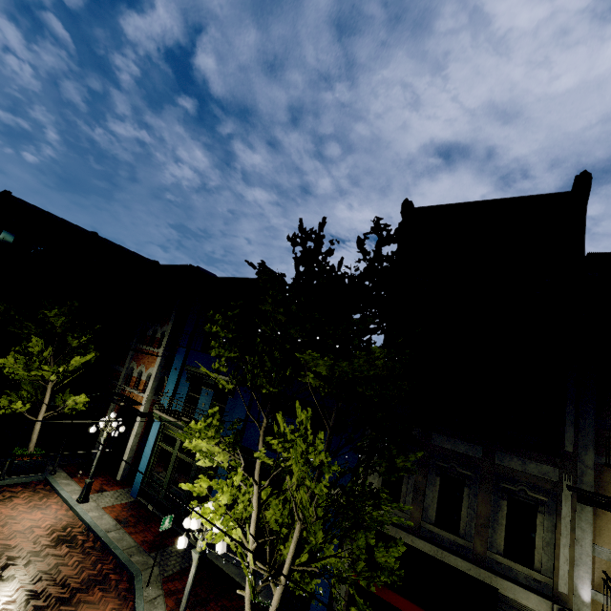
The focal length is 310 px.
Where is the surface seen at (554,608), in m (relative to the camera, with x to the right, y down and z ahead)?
(5.44, 6.63, 6.68)

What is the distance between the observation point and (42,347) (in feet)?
43.2

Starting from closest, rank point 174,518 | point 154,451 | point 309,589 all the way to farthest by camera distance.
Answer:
point 309,589 → point 174,518 → point 154,451

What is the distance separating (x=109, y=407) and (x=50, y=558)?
31.3 feet

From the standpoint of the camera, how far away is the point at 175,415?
13719 mm

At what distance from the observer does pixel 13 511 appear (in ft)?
37.9

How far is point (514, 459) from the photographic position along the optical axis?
314 inches

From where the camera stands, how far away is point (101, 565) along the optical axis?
32.7ft

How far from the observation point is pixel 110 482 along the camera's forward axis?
49.9ft

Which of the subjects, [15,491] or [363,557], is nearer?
[363,557]

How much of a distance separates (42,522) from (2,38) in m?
120

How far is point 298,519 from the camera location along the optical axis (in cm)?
701

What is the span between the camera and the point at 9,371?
42.8 feet

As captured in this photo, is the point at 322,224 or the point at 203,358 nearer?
the point at 322,224

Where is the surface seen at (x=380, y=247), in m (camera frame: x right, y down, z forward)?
(1.76, -1.35, 7.16)

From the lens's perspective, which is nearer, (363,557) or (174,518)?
(363,557)

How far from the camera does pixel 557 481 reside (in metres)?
7.45

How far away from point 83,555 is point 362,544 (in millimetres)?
9834

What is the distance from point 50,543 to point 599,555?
15.8 meters

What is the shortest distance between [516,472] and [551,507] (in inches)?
37.9

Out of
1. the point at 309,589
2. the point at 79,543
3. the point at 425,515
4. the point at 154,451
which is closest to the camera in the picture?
the point at 309,589

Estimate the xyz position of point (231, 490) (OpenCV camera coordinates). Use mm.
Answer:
(-1585, 3956, 6543)

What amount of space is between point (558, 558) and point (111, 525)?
14458mm
